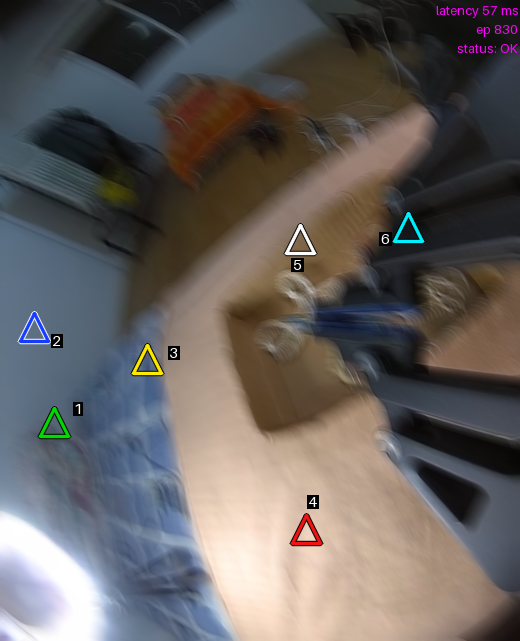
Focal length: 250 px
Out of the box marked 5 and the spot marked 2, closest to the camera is the box marked 5.
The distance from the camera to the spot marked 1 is 93.7 centimetres.
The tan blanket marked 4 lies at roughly 21.3 centimetres from the camera.
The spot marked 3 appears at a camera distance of 55.3 centimetres.
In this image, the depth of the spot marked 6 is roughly 6.4 centimetres.
